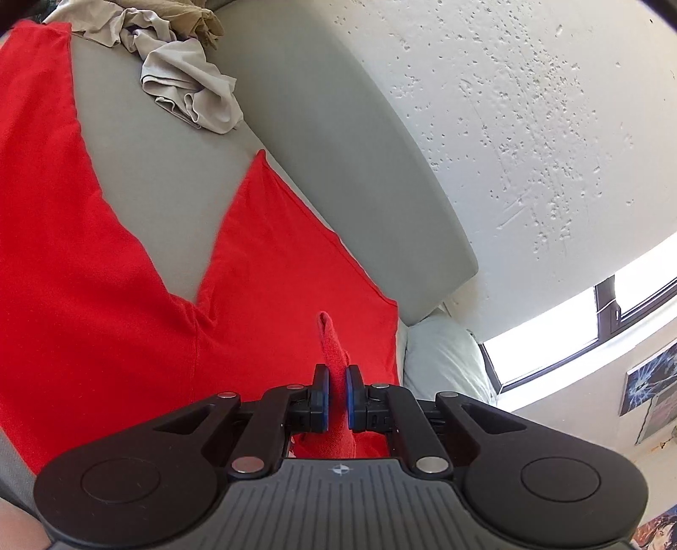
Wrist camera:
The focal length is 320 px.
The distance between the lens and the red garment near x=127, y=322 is 143 mm.
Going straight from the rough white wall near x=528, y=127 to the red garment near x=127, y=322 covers 898 mm.
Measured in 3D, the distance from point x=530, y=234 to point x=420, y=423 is 916 mm.
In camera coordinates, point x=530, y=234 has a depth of 792 mm.
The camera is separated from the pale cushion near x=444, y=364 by 663 mm.
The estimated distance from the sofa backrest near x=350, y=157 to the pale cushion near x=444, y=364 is 484 mm.
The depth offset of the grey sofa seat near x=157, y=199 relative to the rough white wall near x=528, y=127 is -398 mm.
